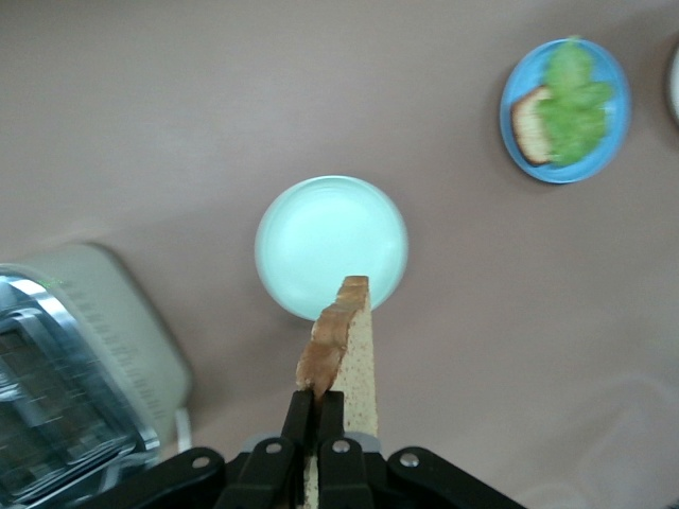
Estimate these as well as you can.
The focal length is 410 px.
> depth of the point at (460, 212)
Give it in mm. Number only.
605
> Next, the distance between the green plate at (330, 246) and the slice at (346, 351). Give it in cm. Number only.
41.3
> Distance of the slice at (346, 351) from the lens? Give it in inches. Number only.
6.5
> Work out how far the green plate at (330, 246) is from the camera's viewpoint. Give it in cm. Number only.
57.3
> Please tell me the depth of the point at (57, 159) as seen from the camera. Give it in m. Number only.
0.498
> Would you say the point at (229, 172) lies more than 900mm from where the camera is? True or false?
False
